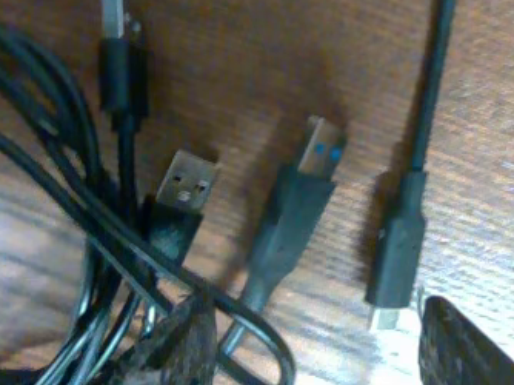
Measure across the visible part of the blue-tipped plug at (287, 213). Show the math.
Actual size: about 1.2 cm
Endpoints: (268, 204), (314, 226)
Size in pixels = sqrt((314 - 268)^2 + (226 - 204)^2) = 51 px
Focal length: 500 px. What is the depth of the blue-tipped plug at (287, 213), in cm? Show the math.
Depth = focal length * actual size / size in pixels = 500 * 1.2 / 51 = 11.8 cm
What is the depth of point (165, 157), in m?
0.129
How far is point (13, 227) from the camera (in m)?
0.132
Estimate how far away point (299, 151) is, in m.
0.125
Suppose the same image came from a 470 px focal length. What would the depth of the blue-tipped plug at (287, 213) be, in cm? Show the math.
Depth = focal length * actual size / size in pixels = 470 * 1.2 / 51 = 11.1 cm
